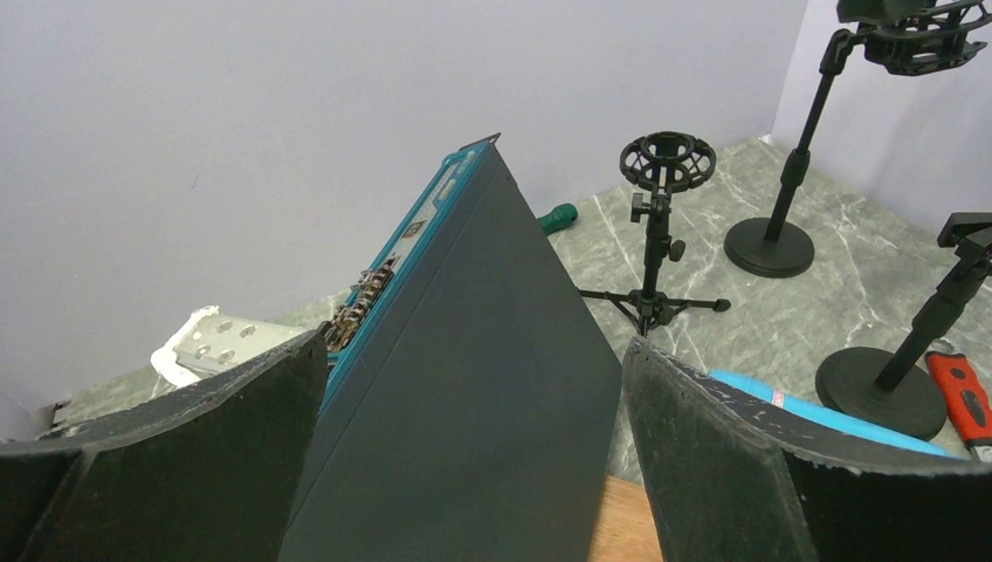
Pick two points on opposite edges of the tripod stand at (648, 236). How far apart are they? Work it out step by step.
Real size ≈ 20.7 cm
Endpoints: (639, 138), (657, 325)
Size in pixels = √((657 − 639)² + (325 − 138)²) = 188 px
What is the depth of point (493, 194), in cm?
38.0
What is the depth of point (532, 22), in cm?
60.4
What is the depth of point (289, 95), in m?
0.544
